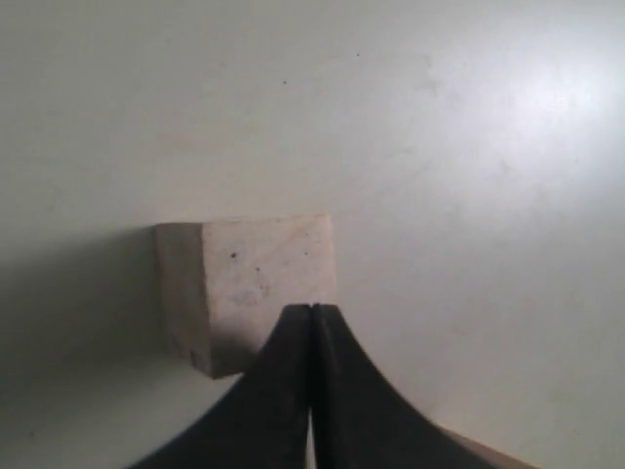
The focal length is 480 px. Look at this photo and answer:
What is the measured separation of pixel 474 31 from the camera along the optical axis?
0.816 ft

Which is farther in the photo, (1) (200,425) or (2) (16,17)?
(2) (16,17)

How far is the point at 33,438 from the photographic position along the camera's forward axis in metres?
0.131

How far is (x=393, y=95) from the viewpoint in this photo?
0.215 metres

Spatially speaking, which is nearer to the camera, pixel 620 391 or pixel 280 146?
pixel 280 146

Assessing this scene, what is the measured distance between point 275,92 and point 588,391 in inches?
10.10

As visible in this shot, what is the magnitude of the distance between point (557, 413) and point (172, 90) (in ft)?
0.856

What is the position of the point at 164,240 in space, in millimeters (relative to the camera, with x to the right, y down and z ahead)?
(-44, 8, 145)

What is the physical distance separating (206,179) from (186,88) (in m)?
0.031

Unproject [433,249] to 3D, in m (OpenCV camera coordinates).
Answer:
(0.057, 0.017, 0.223)

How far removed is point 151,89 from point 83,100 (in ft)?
0.069

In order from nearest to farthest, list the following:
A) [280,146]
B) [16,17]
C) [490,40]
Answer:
[16,17] < [280,146] < [490,40]

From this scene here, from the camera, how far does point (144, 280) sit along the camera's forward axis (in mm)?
150

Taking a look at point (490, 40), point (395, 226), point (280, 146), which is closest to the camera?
point (280, 146)

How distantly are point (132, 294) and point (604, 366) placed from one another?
288mm

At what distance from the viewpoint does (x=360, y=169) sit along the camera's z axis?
20.2 cm

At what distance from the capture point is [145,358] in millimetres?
149

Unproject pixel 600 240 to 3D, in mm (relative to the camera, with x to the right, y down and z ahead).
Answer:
(182, 18, 305)

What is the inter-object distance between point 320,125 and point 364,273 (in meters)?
0.063

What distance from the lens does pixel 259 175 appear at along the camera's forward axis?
0.175 m

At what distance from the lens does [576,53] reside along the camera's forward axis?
303 mm

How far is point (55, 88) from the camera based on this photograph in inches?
5.52

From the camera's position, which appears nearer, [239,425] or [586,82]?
[239,425]
